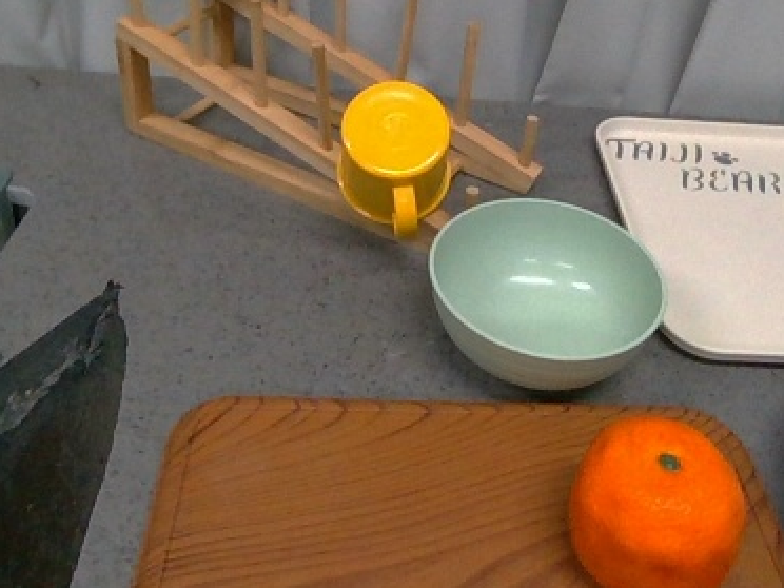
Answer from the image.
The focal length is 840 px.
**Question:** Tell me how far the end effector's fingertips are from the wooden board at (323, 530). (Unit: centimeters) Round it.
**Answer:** about 33 centimetres

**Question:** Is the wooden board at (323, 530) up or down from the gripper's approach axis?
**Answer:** down

